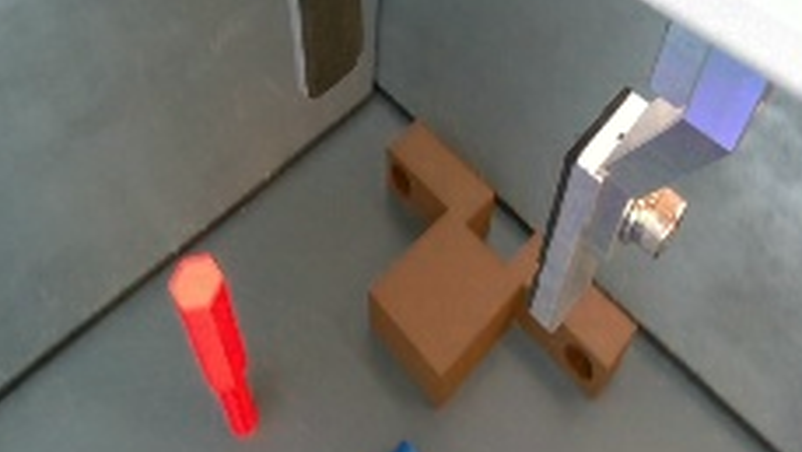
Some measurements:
- Camera distance of the red peg at [201, 296]?
- 23.2 cm
- How wide is the red peg at [201, 296], so I know how far to open the claw?
- 2.0 cm
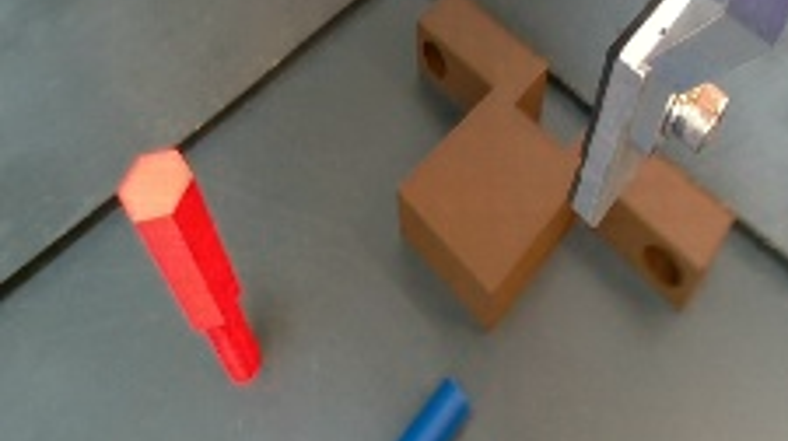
- Camera distance of the red peg at [159, 194]?
- 16.9 cm
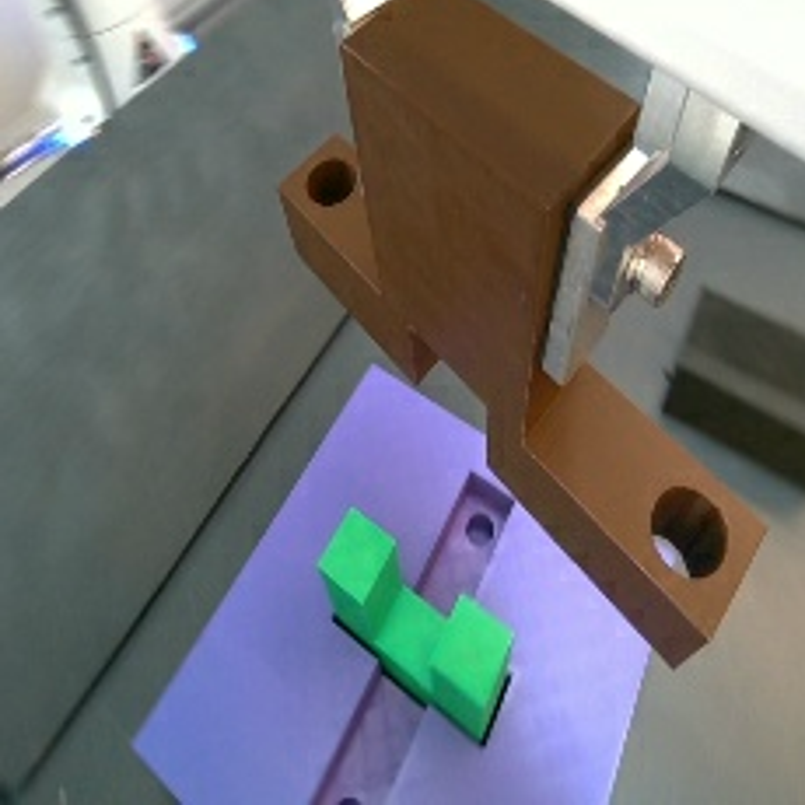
- Camera distance of the green block at [470, 656]?
- 26.2 cm
